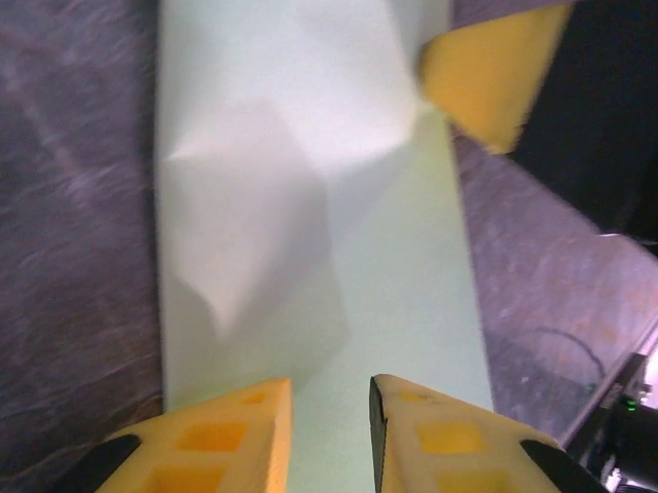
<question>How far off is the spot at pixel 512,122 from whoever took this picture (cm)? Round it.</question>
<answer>It's 10 centimeters away.</answer>
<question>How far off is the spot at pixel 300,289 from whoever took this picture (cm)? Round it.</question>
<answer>It's 10 centimeters away.</answer>
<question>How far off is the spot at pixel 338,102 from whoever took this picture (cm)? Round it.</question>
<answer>It's 10 centimeters away.</answer>
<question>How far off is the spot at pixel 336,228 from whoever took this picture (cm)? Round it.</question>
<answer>It's 11 centimeters away.</answer>
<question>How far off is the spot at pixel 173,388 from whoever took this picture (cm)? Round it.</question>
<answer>It's 8 centimeters away.</answer>
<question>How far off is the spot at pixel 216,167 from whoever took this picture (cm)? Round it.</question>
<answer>It's 8 centimeters away.</answer>
